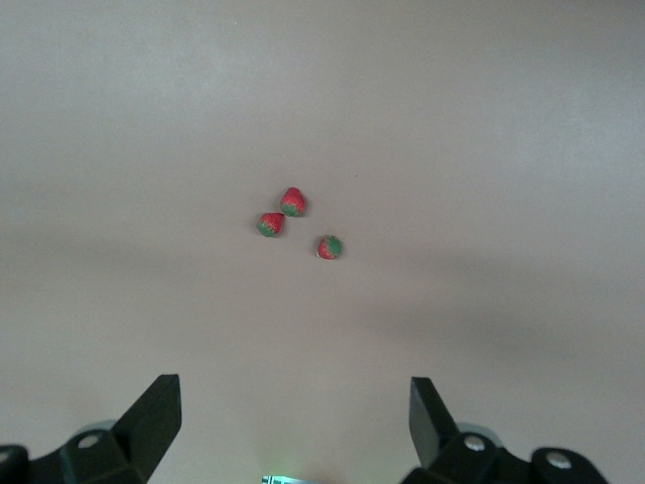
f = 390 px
> How far are the tips of the gripper jaws from the strawberry at (269, 224)? Answer in inches.
14.7
